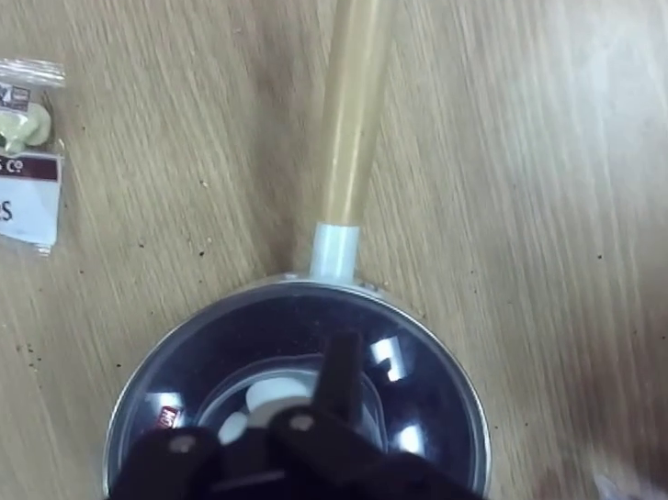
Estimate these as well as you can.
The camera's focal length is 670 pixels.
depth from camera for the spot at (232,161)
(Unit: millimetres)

372

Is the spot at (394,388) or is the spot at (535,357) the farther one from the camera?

spot at (535,357)

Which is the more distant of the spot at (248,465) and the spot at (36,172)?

spot at (36,172)

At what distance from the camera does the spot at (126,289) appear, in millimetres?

379

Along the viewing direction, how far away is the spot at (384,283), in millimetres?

375

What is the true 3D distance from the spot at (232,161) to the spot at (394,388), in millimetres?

157

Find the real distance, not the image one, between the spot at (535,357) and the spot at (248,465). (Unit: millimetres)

293

